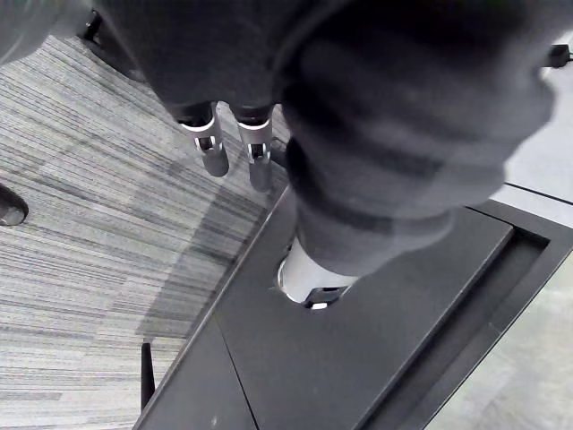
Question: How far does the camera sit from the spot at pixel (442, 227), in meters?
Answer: 0.075 meters

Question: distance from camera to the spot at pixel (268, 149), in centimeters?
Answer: 15.6 centimeters

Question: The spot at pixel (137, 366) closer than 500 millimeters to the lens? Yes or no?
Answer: no

